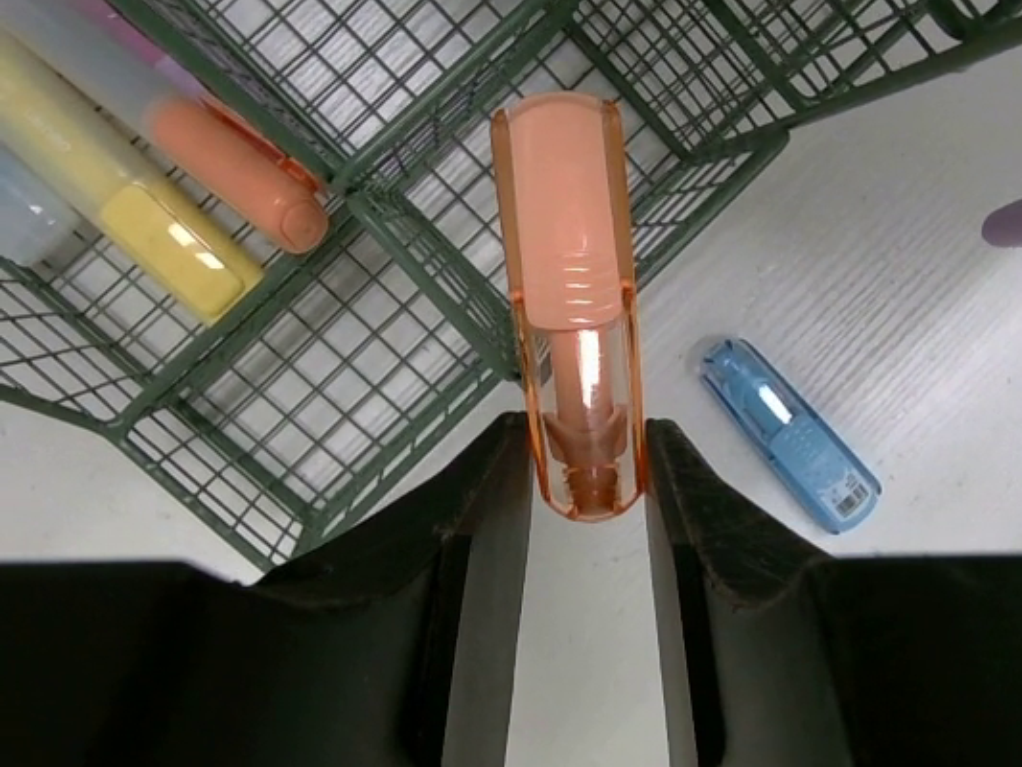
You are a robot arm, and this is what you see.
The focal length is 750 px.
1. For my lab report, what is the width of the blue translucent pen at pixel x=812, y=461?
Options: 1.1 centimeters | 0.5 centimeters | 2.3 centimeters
2.3 centimeters
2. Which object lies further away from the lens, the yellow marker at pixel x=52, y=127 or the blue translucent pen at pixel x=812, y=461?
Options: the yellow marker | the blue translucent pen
the blue translucent pen
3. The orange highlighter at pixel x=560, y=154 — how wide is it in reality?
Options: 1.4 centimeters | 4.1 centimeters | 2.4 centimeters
2.4 centimeters
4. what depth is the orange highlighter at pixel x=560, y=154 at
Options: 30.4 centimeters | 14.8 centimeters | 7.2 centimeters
14.8 centimeters
